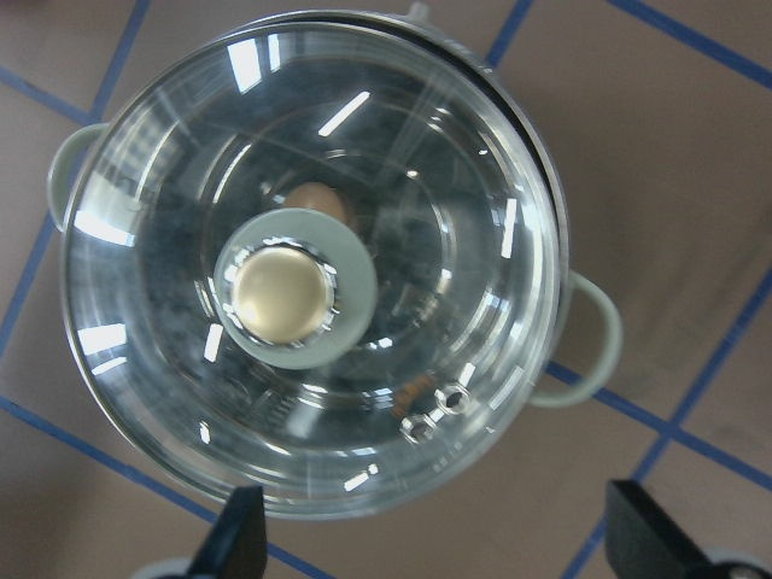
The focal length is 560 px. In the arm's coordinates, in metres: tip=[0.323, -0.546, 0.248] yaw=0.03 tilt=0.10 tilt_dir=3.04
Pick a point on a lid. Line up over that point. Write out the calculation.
Lid: pixel (311, 259)
Where the gripper would land: (440, 344)
Gap right in the image ≈ -0.048 m
Gap up in the image ≈ 0.066 m
Image right, in the arm's axes = (cos(yaw), sin(yaw)) = (cos(0.03), sin(0.03)) = (1.000, 0.030)
Image up, in the arm's axes = (-sin(yaw), cos(yaw)) = (-0.030, 1.000)
Move = gap right * image right + gap up * image up = -0.048 * (1.000, 0.030) + 0.066 * (-0.030, 1.000) = (-0.050, 0.065) m
New position = tip + move = (0.323, -0.546) + (-0.050, 0.065) = (0.273, -0.481) m
Length of the move = sqrt((-0.050)^2 + 0.065^2) = 0.082 m
Lined up before the move (within 0.02 m)? 0.082 >= 0.02, so no
